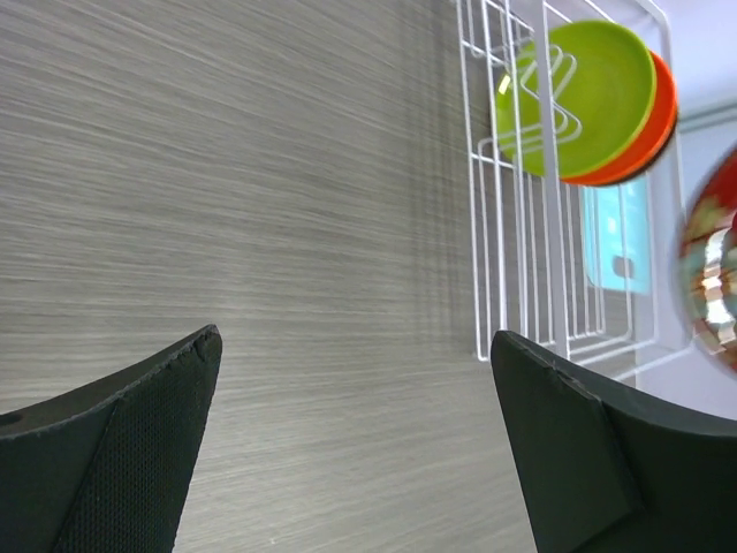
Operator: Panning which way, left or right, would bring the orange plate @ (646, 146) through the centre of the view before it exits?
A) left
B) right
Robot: B)
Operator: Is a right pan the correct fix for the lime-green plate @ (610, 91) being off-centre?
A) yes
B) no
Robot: A)
